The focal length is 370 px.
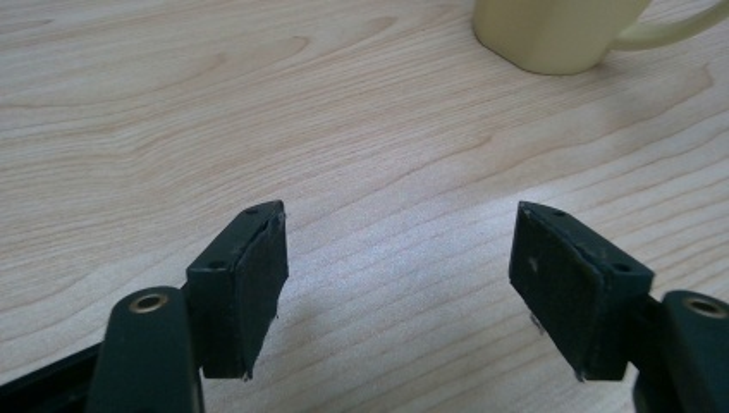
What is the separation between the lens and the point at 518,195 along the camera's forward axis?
0.473ft

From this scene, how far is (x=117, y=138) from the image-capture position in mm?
150

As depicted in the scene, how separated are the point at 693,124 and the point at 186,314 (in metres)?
0.22

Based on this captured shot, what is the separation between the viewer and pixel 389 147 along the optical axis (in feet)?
0.51

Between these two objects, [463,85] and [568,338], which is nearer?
[568,338]

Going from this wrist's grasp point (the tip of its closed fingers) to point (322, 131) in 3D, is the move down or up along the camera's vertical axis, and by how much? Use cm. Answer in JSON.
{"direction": "up", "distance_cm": 3.9}

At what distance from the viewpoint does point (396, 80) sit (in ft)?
0.58

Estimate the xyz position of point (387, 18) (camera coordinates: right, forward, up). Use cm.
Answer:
(1.2, 20.3, 10.3)

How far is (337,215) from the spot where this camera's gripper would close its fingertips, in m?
0.03

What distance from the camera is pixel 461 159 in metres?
0.15

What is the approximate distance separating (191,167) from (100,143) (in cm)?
4.0

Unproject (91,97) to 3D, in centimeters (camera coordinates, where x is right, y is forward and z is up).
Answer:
(-11.9, 16.2, 4.8)

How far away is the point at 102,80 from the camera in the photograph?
0.17 m

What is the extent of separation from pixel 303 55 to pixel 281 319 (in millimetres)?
128

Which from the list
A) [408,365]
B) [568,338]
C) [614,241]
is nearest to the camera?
[568,338]

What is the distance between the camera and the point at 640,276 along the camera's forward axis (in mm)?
65

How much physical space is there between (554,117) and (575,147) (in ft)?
0.06

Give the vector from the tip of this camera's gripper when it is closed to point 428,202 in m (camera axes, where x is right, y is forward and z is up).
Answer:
(0.015, 0.027, 0.009)

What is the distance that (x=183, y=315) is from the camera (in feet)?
0.20

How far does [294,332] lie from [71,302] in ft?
0.23

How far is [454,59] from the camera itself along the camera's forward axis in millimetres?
187

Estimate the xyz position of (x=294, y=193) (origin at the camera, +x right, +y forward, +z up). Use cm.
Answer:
(-2.6, 14.0, 0.5)

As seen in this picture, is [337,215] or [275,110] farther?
[275,110]

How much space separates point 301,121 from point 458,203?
0.07 metres

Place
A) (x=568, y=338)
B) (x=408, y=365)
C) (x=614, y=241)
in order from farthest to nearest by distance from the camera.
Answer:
(x=614, y=241)
(x=408, y=365)
(x=568, y=338)

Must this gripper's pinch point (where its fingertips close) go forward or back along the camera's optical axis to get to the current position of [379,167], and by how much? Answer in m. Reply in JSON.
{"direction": "forward", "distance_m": 0.035}
